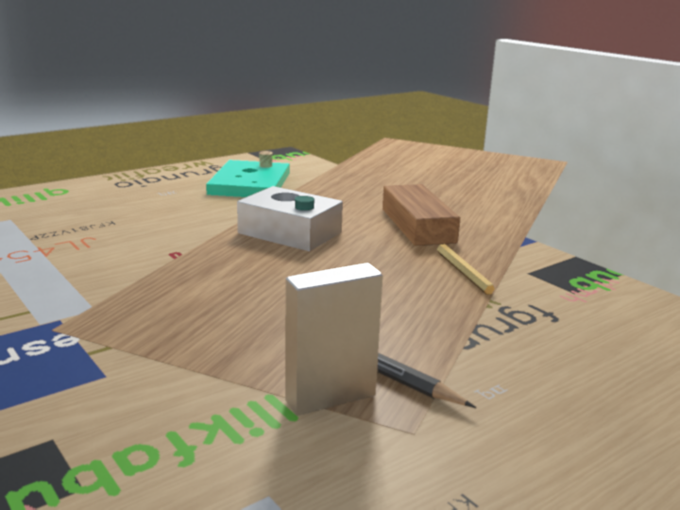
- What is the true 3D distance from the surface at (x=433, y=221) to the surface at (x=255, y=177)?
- 8 in
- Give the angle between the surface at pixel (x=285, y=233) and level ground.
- 90 degrees
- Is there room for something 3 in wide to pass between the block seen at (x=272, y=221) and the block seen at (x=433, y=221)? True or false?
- false
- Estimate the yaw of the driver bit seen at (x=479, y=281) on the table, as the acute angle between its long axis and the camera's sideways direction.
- 72 degrees
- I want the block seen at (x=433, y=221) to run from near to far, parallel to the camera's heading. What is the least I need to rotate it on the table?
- 14 degrees
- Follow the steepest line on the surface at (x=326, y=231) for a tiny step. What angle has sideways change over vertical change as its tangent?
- 0 degrees
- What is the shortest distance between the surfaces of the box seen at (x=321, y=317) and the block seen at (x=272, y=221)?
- 7 in
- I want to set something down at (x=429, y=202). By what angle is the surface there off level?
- 0 degrees
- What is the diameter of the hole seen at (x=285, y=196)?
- 1 in
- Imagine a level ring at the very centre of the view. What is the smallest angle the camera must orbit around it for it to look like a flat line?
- 23 degrees
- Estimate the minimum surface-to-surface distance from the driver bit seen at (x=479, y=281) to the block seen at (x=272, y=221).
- 3 in
